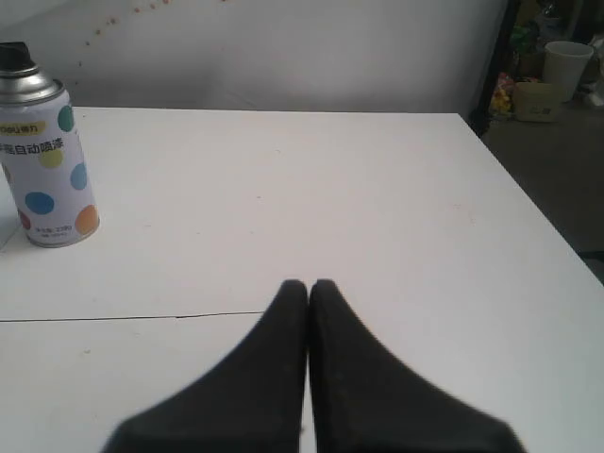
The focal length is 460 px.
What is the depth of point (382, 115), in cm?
69.0
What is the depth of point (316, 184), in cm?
51.6
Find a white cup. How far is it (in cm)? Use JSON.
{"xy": [567, 63], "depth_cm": 260.2}
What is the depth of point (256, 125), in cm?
63.7
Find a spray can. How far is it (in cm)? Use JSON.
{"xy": [45, 160], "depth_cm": 36.2}
